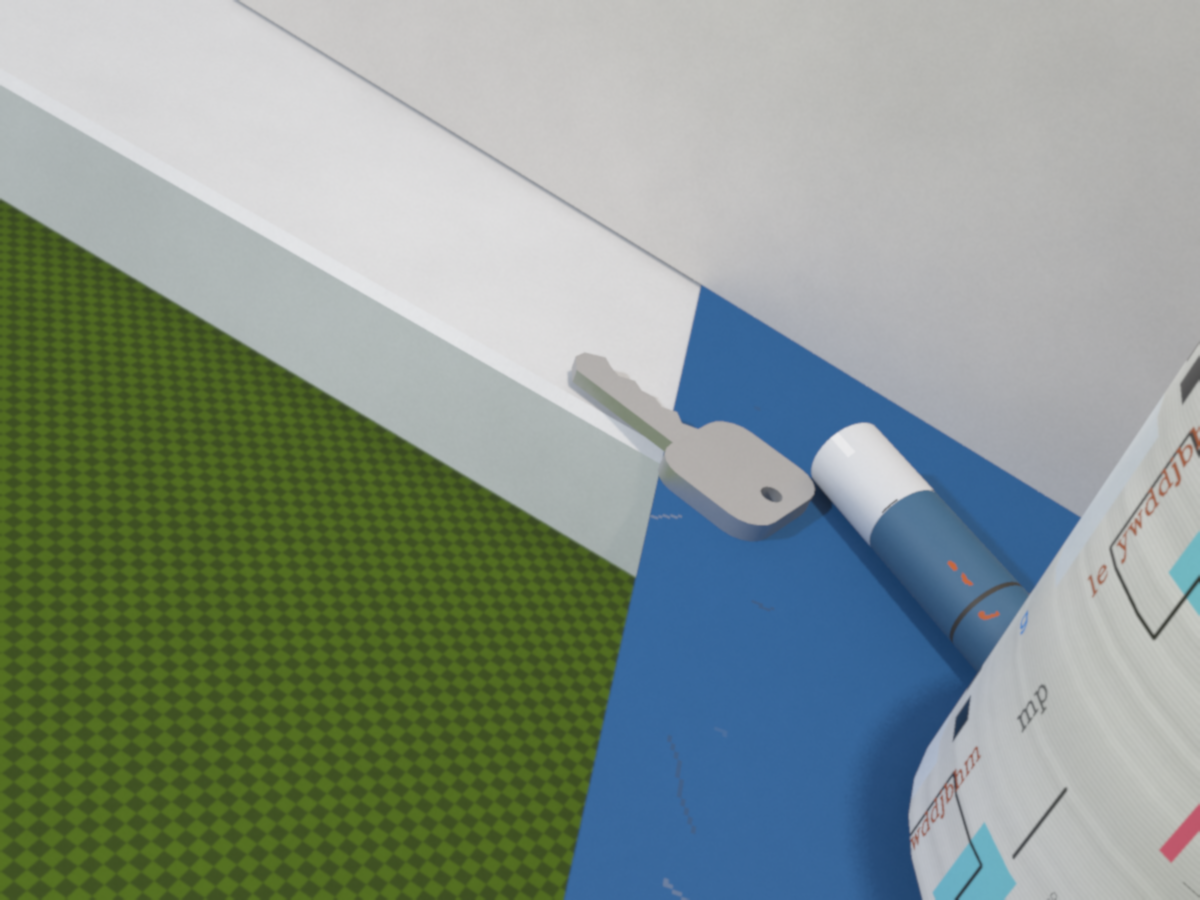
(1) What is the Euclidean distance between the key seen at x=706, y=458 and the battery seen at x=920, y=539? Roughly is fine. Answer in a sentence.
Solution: It's about 39 mm.
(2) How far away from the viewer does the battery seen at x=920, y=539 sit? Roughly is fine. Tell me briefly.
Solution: 235 mm.
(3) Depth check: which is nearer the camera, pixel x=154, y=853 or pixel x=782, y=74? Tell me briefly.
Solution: Pixel x=782, y=74, it seems.
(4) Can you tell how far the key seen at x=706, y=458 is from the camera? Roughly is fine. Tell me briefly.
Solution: Roughly 248 mm.
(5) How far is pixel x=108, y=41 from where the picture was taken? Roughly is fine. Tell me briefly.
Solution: 310 mm or so.
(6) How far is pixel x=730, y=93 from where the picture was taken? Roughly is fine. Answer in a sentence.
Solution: The depth is 284 mm.
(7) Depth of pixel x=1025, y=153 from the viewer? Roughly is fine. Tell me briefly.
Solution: Close to 257 mm.
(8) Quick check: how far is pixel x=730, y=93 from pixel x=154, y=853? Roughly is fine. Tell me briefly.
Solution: Around 797 mm, point to point.
